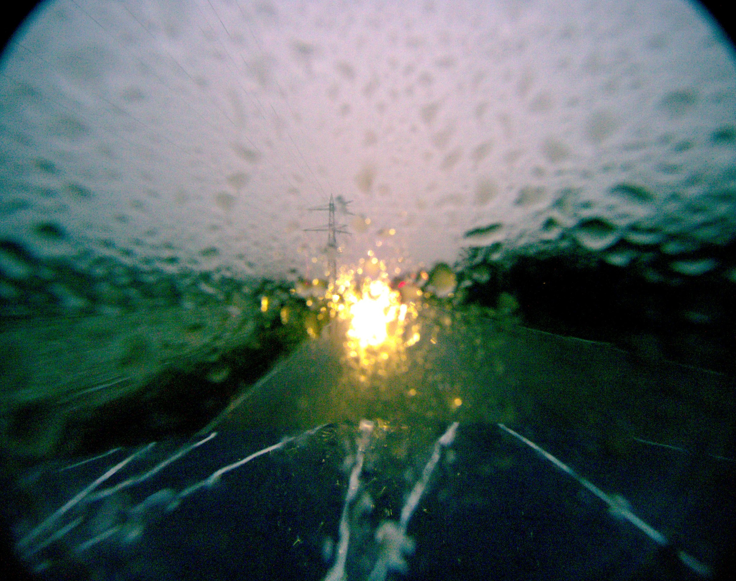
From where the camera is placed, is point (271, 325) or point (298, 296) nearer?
point (271, 325)

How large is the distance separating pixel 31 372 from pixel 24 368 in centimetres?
178

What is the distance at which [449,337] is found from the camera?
8944 mm

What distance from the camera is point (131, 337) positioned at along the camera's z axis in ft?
84.3

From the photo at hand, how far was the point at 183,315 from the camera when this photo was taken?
163 feet

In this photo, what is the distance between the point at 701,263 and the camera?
811 centimetres

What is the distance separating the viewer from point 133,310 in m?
60.4

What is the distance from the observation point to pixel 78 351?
20127mm

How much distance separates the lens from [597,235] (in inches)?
461

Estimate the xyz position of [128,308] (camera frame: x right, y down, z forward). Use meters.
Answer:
(-60.26, 3.79, 64.57)

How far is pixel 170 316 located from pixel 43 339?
21.2 meters

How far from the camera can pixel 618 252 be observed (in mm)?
10930

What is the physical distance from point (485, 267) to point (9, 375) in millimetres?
33216

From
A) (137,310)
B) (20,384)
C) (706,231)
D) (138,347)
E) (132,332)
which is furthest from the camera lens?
(137,310)

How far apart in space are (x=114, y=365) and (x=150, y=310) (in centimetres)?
5617

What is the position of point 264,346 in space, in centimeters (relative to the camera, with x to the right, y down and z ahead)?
(-306, 154, 755)

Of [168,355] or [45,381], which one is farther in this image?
[168,355]

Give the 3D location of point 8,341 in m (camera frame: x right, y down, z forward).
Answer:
(-34.32, 4.61, 24.58)

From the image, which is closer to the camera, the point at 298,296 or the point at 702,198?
the point at 702,198

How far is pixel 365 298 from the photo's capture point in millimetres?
20954

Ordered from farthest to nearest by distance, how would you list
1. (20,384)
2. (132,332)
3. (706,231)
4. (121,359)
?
(132,332)
(121,359)
(20,384)
(706,231)

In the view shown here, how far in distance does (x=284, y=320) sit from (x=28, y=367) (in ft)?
53.3

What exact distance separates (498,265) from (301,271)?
1719 centimetres
